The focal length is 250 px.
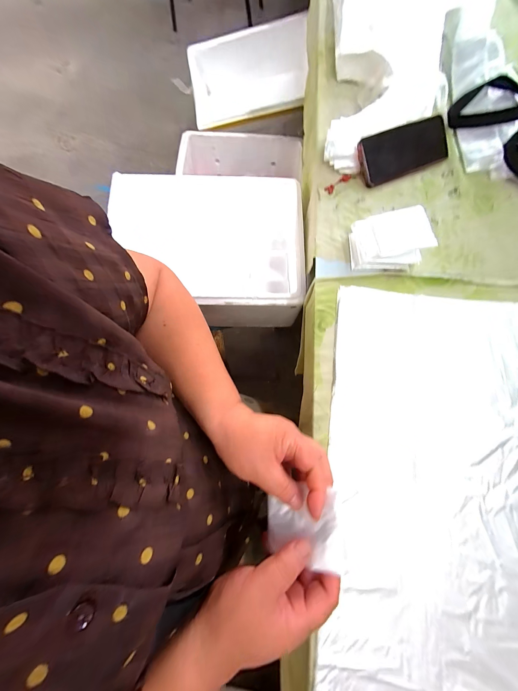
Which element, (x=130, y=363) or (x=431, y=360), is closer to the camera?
(x=130, y=363)

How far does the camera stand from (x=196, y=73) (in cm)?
119.4

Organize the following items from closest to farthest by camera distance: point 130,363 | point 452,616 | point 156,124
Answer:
point 130,363 < point 452,616 < point 156,124

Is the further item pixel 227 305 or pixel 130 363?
pixel 227 305

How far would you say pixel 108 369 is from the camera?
178 mm

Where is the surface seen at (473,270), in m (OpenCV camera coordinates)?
(0.336, -0.117, 0.388)

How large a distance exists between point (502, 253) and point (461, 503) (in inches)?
14.72

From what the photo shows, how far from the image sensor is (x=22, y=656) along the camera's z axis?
0.120 metres

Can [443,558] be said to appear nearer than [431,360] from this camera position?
Yes

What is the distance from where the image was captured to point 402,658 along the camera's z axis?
0.263m

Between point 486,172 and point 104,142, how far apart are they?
6.037 feet

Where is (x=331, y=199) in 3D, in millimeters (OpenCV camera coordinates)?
(129, -260, 440)

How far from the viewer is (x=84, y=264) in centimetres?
19.1

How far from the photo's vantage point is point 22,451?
0.128 meters

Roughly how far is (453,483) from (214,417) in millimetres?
313

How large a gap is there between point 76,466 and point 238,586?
178 millimetres

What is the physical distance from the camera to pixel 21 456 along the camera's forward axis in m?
0.128

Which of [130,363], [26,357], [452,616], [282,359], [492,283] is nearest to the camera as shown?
[26,357]

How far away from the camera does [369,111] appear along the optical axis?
0.421 m

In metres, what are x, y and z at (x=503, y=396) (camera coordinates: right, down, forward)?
(0.333, 0.069, 0.338)

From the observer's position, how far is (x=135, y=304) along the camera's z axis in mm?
248

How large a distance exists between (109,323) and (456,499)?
0.426 metres

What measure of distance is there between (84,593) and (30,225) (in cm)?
21.8
